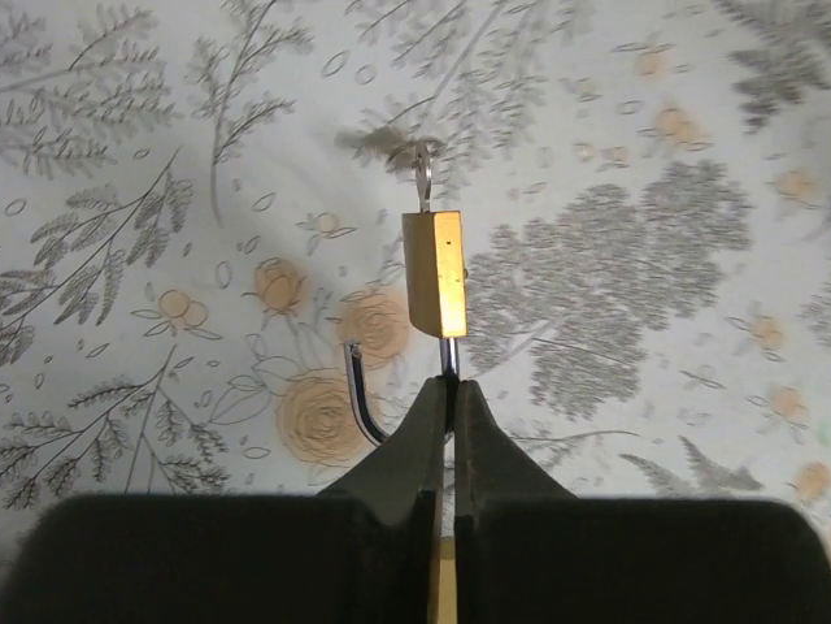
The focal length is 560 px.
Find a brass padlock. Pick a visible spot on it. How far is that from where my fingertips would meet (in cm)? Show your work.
Where the fingertips would meet: at (452, 388), depth ≈ 14.9 cm
Brass padlock: at (433, 260), depth ≈ 13.6 cm
Forward = object depth - fingertip depth = 13.6 - 14.9 = -1.3 cm
Right of the fingertips ≈ -0.5 cm
Down from the fingertips ≈ -3.3 cm
Distance = sqrt(forward^2 + right^2 + down^2) = sqrt((-1.3)^2 + (-0.5)^2 + (-3.3)^2) = 3.6 cm
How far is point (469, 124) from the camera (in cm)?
20.9
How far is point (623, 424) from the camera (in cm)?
23.9
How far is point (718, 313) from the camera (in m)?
0.24
